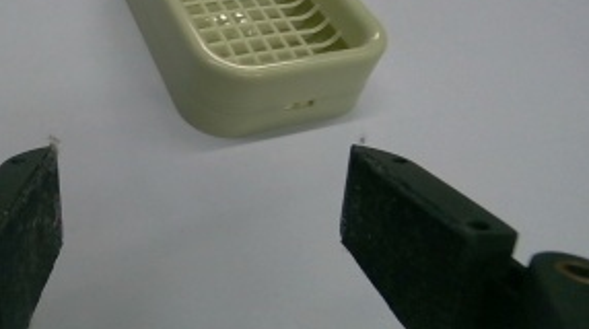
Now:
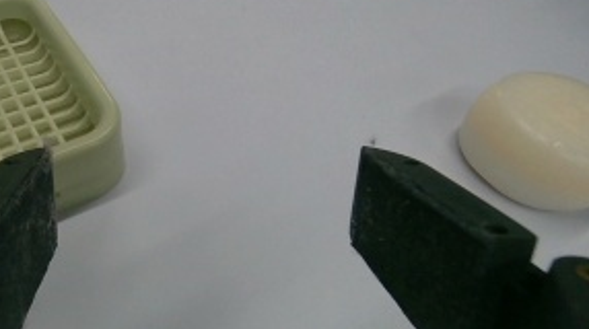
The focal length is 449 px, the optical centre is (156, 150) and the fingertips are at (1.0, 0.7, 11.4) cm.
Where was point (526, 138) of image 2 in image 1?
out of view
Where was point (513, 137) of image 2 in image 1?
out of view
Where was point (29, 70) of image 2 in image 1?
out of view
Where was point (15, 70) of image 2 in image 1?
out of view
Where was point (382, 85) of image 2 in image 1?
out of view
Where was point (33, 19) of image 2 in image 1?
out of view
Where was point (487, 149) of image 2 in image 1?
out of view
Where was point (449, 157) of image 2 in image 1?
out of view
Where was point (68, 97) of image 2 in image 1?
[314, 16]
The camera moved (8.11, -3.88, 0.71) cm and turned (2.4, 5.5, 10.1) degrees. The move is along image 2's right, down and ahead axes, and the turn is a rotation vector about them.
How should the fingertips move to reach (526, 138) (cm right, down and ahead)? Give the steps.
Match in image 1: out of view, so can't triangulate
Depth by eye ≈ 19.0 cm
Right of the camera = (x - centre x) × depth / focal length = (526 - 156) × 19.0 / 449 = 15.7 cm
Down from the camera = (y - centre y) × depth / focal length = (138 - 150) × 19.0 / 449 = -0.5 cm
From the fingertips = (right, down, depth) - fingertips = (15.7, -0.5, 19.0) - (1.0, 0.7, 11.4) = (14.7, -1.2, 7.6) cm
Is that point where the fingertips would close? no
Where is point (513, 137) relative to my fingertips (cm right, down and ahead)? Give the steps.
Match in image 1: out of view, so can't triangulate
Depth by eye ≈ 19.3 cm
Right of the camera ≈ 15.5 cm
Down from the camera ≈ -0.6 cm
From the fingertips = (right, down, depth) - fingertips = (15.5, -0.6, 19.3) - (1.0, 0.7, 11.4) = (14.5, -1.3, 7.9) cm
Is that point where the fingertips would close? no
